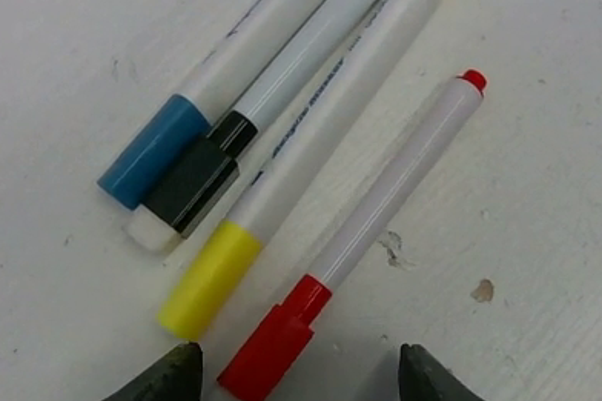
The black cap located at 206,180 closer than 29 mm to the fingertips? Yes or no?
No
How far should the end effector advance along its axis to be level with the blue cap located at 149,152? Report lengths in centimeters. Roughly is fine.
4 cm
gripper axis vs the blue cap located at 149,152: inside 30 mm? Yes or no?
No
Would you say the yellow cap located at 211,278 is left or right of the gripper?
Left
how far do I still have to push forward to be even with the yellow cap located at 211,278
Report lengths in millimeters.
14 mm
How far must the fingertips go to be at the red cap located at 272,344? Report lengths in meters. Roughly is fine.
0.01 m
